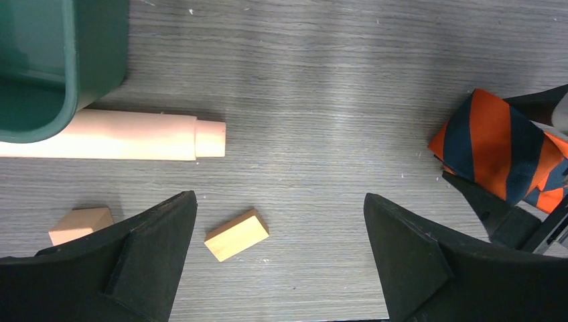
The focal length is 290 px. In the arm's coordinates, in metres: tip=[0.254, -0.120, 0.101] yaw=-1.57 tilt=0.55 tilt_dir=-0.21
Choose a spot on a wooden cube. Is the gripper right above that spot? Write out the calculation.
Wooden cube: at (82, 221)
Where the gripper would land: (265, 148)
Error right in the picture ≈ -0.139 m
Error up in the picture ≈ -0.047 m
Picture right, in the arm's axes = (cos(yaw), sin(yaw)) = (cos(-1.57), sin(-1.57)) = (0.001, -1.000)
Picture up, in the arm's axes = (-sin(yaw), cos(yaw)) = (1.000, 0.001)
Move = error right * picture right + error up * picture up = -0.139 * (0.001, -1.000) + (-0.047) * (1.000, 0.001) = (-0.047, 0.139) m
New position = tip + move = (0.254, -0.120) + (-0.047, 0.139) = (0.207, 0.019) m
Distance to move = sqrt((-0.047)^2 + 0.139^2) = 0.147 m
Lined up (within 0.02 m)? 0.147 >= 0.02, so no
